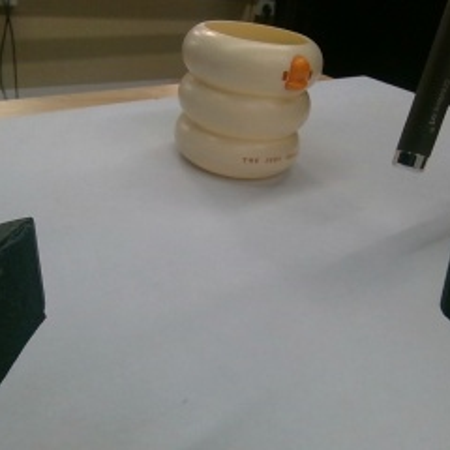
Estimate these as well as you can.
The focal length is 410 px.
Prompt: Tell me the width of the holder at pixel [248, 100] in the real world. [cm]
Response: 9.5 centimeters

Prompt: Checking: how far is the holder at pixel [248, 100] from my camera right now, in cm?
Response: 27.7 centimeters

